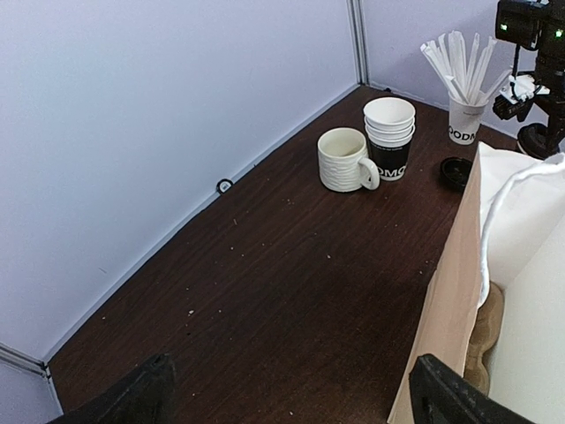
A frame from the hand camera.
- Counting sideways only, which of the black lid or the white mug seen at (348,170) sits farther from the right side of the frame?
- The white mug.
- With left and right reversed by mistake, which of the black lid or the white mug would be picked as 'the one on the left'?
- The black lid.
